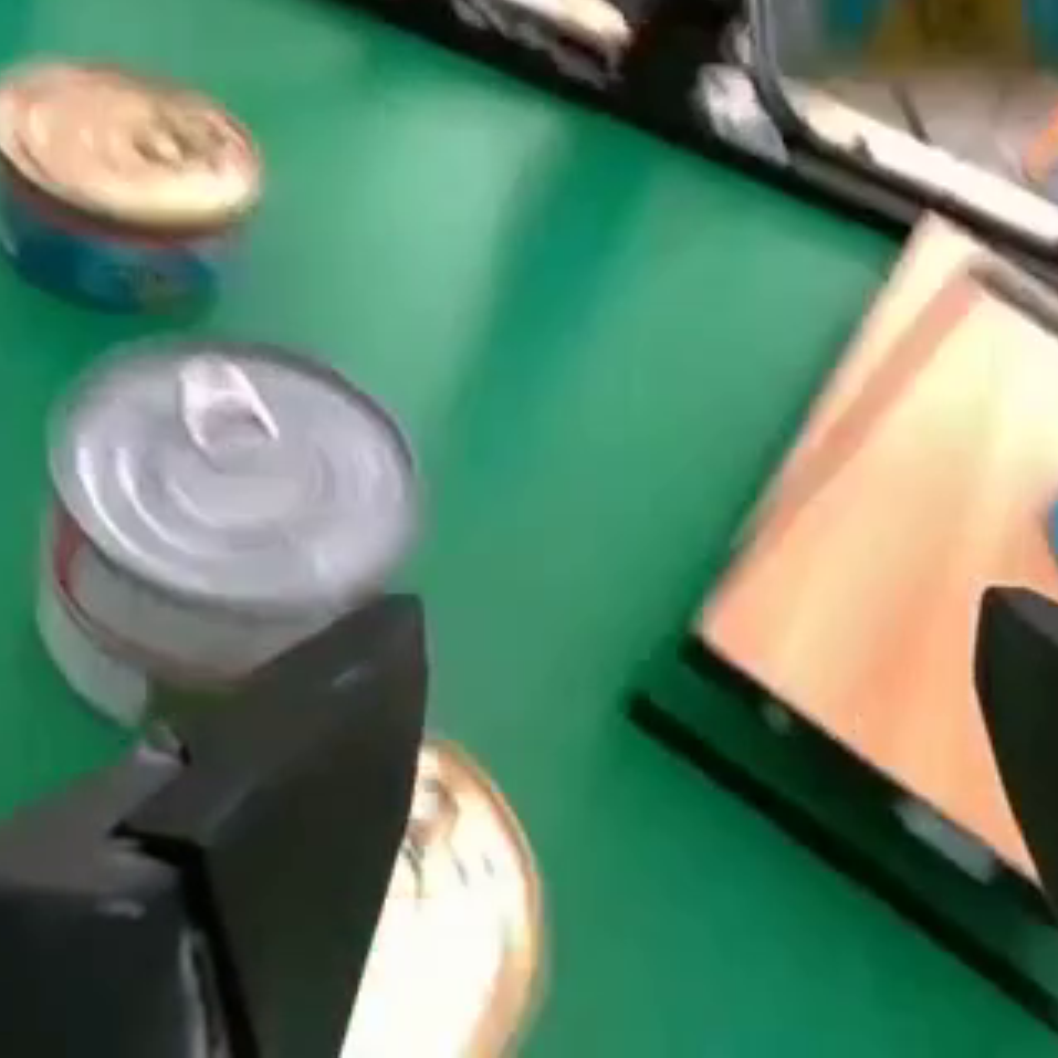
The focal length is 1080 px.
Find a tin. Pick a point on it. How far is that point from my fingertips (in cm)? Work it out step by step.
Where the fingertips would meet: at (698, 641), depth ≈ 10.9 cm
Tin: at (233, 522), depth ≈ 24.9 cm
Ahead = object depth − fingertip depth = 24.9 − 10.9 = 14.0 cm
Right of the fingertips ≈ -9.4 cm
Down from the fingertips ≈ -0.4 cm
Distance = √(ahead² + right² + down²) = √(14.0² + (-9.4)² + (-0.4)²) = 16.9 cm
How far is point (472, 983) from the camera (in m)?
0.211
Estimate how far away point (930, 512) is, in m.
0.408
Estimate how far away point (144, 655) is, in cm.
24.7
